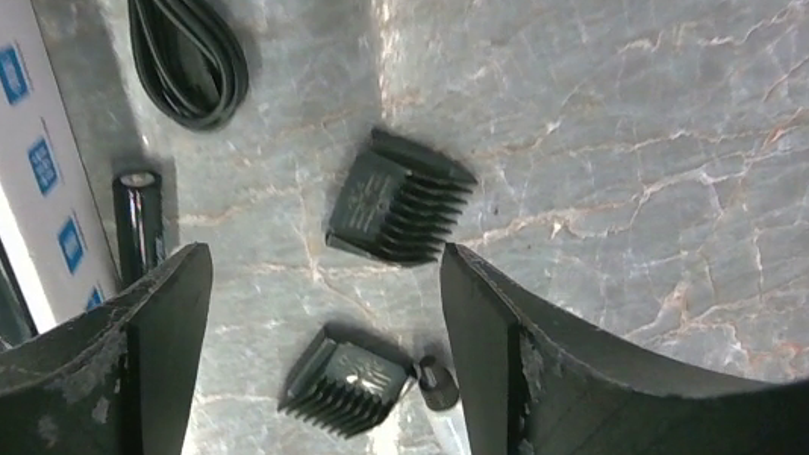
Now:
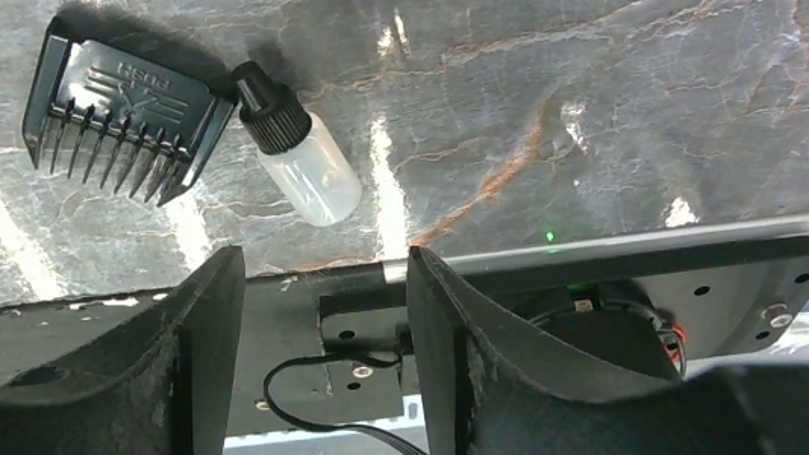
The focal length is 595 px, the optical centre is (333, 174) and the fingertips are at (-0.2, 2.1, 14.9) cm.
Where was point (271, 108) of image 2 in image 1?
[441, 385]
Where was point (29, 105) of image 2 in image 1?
[299, 376]
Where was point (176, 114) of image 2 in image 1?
[382, 384]
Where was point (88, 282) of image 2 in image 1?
out of view
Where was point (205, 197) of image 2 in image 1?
[376, 434]
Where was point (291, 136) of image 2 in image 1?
[448, 402]
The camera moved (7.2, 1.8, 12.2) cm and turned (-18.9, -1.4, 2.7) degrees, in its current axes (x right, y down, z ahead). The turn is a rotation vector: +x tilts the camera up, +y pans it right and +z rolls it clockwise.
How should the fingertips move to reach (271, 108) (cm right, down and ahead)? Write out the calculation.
Same point in image 1: (441, 385)
Lens distortion: small
Corrected for the turn = (441, 385) rotated by (18.9, 1.4, -2.7) degrees = (454, 176)
Parallax in x = 454 - 271 = 183 px
Pixels from centre = 454 - 333 = 121 px
Depth = (focal length · move right - pixels from centre · move ahead) / parallax = (595 · 7.2 - 121 · 12.2) / 183 = (4284 - 1476.2) / 183 = 2807.8 / 183 = 15.3 cm
Right of the camera = (x - centre x) · depth / focal length = (271 - 333) · 15.3 / 595 = -1.6 cm
Down from the camera = (y - centre y) · depth / focal length = (108 - 174) · 15.3 / 595 = -1.7 cm
From the fingertips = (right, down, depth) - fingertips = (-1.6, -1.7, 15.3) - (-0.2, 2.1, 14.9) = (-1.4, -3.8, 0.4) cm
Would the fingertips close on that exact spot? no
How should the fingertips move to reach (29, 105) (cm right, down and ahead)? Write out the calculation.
Same point in image 1: (299, 376)
Lens distortion: small
Corrected for the turn = (299, 376) rotated by (18.9, 1.4, -2.7) degrees = (320, 173)
Parallax in x = 320 - 29 = 291 px
Pixels from centre = 320 - 333 = -13 px
Depth = (focal length · move right - pixels from centre · move ahead) / parallax = (595 · 7.2 - (-13) · 12.2) / 291 = (4284 - (-158.6)) / 291 = 4442.6 / 291 = 15.3 cm
Right of the camera = (x - centre x) · depth / focal length = (29 - 333) · 15.3 / 595 = -7.8 cm
Down from the camera = (y - centre y) · depth / focal length = (105 - 174) · 15.3 / 595 = -1.8 cm
From the fingertips = (right, down, depth) - fingertips = (-7.8, -1.8, 15.3) - (-0.2, 2.1, 14.9) = (-7.6, -3.9, 0.4) cm
Would the fingertips close on that exact spot? no
